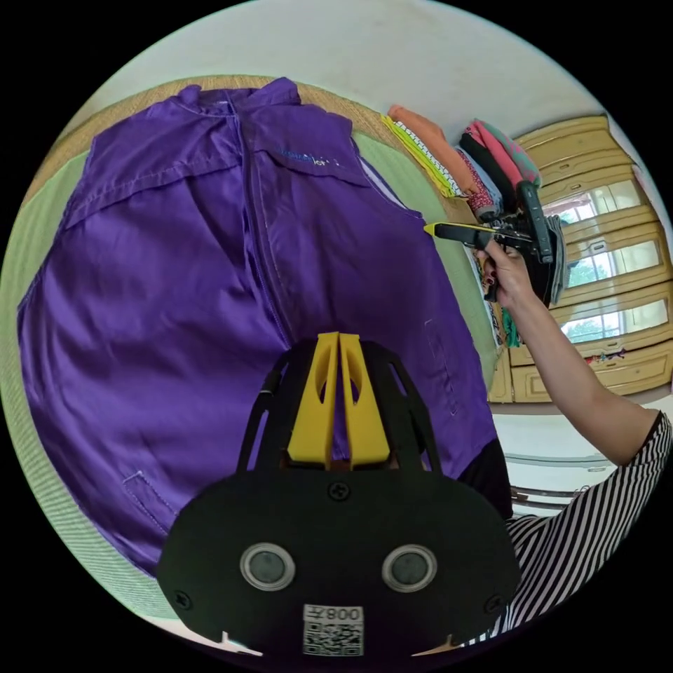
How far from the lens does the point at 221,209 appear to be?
14.0 cm

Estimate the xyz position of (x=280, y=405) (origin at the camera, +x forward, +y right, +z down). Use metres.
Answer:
(0.078, -0.025, 0.026)

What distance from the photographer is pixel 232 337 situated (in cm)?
14.2

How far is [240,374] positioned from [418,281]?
0.846ft

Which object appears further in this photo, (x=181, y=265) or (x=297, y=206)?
(x=297, y=206)

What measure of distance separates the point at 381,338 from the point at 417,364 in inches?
2.66

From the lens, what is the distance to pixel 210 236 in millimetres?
136

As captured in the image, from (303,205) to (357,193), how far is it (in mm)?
106

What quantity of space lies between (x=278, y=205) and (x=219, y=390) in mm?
185

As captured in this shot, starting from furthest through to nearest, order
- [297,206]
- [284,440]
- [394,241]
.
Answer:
[394,241]
[297,206]
[284,440]

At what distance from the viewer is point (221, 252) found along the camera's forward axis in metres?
0.141

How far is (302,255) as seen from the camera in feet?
0.581

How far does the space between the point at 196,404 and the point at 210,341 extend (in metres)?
0.049

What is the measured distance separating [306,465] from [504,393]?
1.801 meters

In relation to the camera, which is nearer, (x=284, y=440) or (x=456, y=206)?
(x=284, y=440)

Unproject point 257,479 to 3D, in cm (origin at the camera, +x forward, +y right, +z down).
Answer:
(4.8, -2.5, 4.1)

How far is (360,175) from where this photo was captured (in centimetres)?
24.7

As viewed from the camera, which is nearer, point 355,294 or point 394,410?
point 394,410

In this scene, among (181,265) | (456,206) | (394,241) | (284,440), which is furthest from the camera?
(456,206)

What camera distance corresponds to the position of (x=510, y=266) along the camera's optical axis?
0.210m

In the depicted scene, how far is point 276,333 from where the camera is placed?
0.514 ft

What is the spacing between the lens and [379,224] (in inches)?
9.71

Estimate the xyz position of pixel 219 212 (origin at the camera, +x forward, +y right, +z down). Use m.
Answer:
(0.140, -0.114, -0.124)
